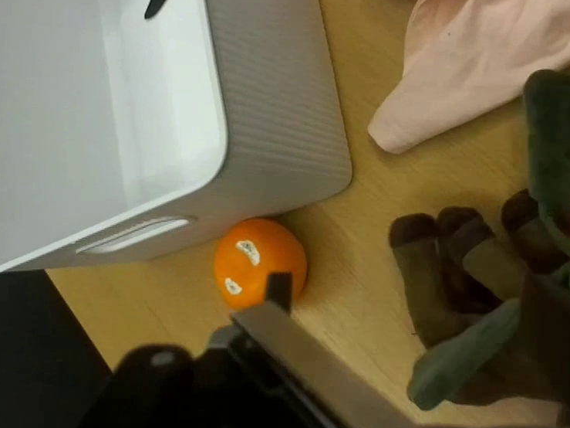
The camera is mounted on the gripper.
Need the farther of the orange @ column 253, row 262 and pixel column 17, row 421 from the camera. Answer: Pixel column 17, row 421.
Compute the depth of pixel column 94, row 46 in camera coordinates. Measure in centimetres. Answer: 61.4cm.
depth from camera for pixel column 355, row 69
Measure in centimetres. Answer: 44.9cm.
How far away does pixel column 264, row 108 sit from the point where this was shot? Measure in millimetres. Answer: 339mm.
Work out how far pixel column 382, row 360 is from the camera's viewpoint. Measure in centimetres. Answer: 43.2cm.
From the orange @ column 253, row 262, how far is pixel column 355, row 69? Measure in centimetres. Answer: 17.2cm.
